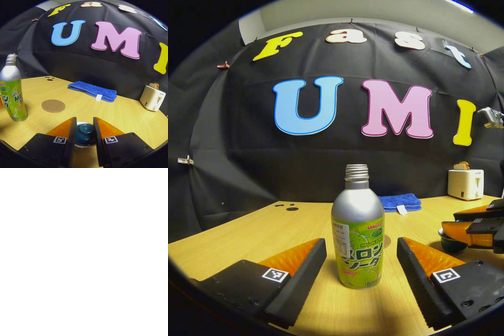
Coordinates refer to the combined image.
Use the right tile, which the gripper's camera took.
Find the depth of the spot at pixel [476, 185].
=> About 0.494 m.
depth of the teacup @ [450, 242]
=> About 0.183 m.
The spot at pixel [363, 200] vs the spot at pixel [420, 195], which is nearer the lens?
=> The spot at pixel [363, 200], I think.
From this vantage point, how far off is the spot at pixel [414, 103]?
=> I'd estimate 0.579 m.
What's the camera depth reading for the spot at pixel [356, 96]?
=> It's about 0.591 m away.
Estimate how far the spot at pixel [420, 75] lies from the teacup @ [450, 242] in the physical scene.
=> Somewhere around 0.833 m.
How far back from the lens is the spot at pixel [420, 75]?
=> It's 0.556 m away.
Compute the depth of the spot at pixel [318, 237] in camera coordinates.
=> Roughly 0.358 m.
